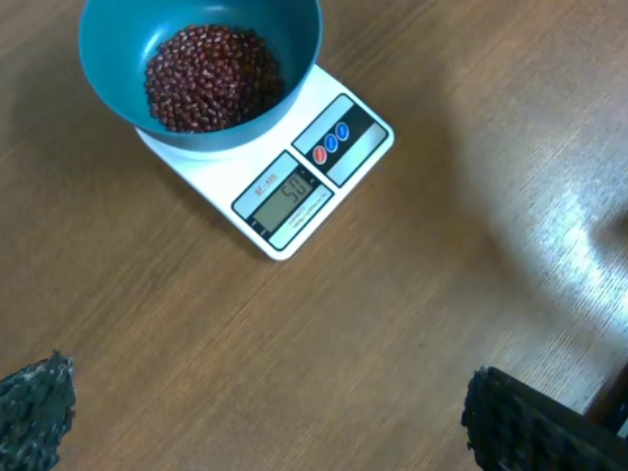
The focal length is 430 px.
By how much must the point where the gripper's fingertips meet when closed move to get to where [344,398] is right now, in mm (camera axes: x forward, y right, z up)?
(234, 32, -91)

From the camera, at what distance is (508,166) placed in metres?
0.389

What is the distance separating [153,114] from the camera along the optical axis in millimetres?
331

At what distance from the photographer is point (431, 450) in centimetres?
32.5

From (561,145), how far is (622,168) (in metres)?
0.054

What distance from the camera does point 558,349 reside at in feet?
1.153

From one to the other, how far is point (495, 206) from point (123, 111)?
1.015 ft

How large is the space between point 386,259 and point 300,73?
0.537 ft

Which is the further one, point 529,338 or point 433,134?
point 433,134

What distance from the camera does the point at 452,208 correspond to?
37.5 centimetres

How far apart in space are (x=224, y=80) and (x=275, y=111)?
8.9 cm

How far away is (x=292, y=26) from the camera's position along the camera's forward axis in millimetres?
334

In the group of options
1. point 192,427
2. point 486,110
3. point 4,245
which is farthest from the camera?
point 486,110

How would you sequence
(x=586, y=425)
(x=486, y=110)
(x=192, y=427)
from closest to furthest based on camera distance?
(x=586, y=425)
(x=192, y=427)
(x=486, y=110)

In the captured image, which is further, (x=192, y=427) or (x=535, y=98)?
(x=535, y=98)

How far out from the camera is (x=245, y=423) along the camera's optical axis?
31.9cm

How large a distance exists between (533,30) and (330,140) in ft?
0.790

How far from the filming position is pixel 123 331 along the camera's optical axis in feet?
1.076

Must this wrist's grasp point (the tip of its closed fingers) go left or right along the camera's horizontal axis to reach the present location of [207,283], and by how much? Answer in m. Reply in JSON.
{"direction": "left", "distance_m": 0.078}

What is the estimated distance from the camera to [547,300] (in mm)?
361

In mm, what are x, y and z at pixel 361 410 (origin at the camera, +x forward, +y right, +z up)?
(328, 36, -133)

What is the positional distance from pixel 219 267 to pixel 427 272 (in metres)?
0.172

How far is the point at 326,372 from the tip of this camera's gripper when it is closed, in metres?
0.250

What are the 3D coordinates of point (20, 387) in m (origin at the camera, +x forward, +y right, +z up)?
(0.073, -0.054, -0.028)

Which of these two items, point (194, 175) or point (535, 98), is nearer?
point (194, 175)

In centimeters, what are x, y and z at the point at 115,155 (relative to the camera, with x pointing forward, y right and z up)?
(36.6, -17.8, 7.2)

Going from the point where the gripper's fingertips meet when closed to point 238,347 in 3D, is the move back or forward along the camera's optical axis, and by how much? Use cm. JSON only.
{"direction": "forward", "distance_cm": 23.7}
